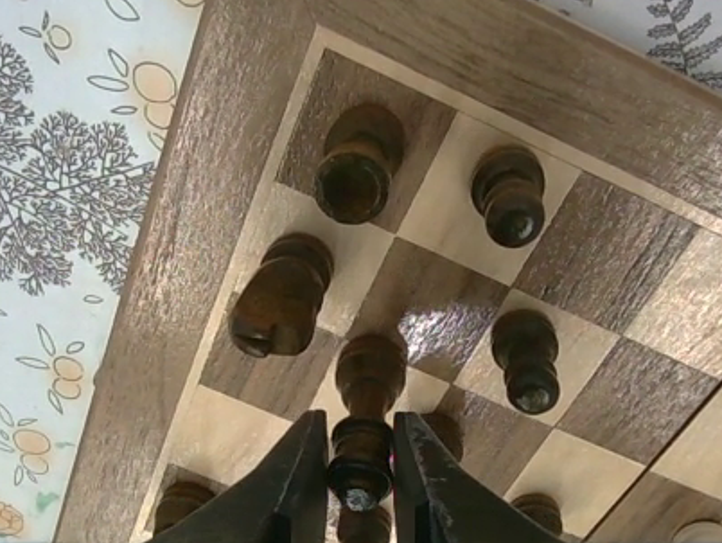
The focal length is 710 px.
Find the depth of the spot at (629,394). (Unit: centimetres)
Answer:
17.3 cm
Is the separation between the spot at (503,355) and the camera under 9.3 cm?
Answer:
no
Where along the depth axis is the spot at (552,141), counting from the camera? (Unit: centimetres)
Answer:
15.0 cm
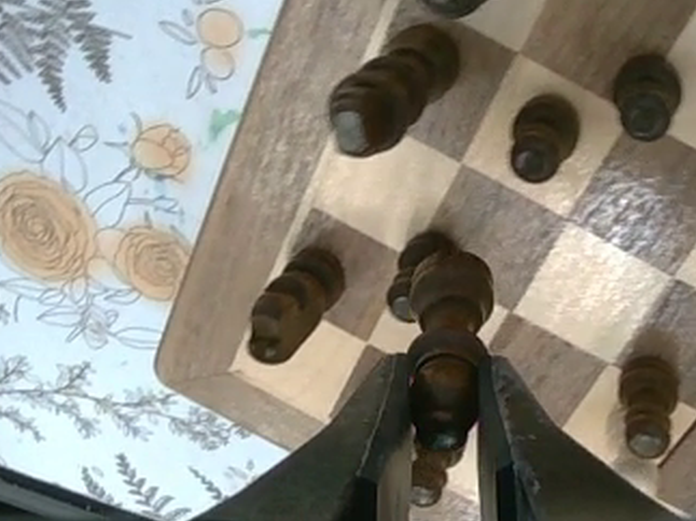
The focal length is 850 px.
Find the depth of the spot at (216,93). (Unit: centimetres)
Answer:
24.8 cm
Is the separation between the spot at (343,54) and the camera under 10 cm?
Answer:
no
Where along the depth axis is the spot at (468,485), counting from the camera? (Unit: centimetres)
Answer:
25.0 cm
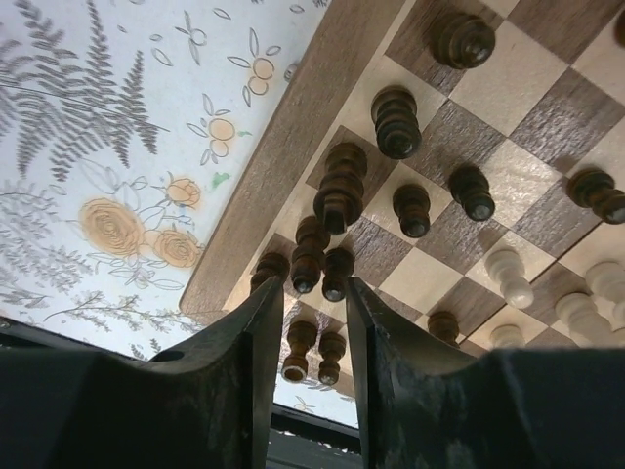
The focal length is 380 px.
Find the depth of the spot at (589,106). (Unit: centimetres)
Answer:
14.2 cm
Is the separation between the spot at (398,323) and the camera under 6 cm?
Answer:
no
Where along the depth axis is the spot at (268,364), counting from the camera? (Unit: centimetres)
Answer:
11.4 cm
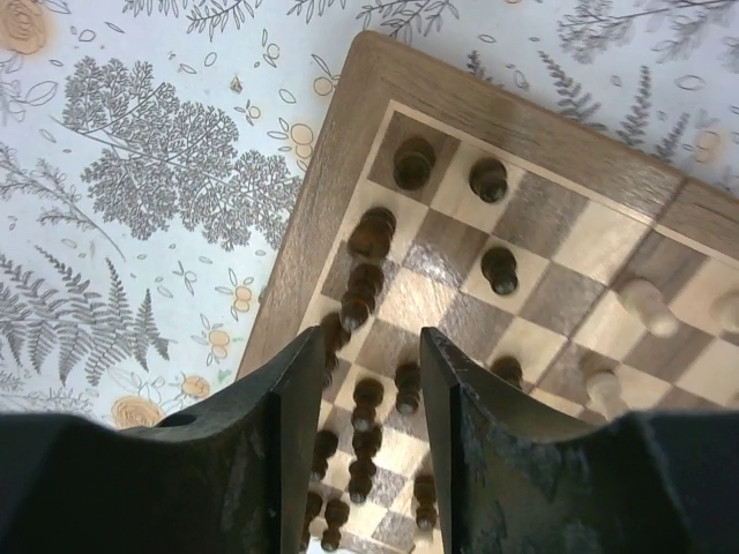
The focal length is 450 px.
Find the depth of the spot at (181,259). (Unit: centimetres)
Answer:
25.1 cm
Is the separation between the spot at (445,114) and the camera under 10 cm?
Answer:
no
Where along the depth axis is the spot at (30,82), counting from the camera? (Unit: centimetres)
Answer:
22.0 cm
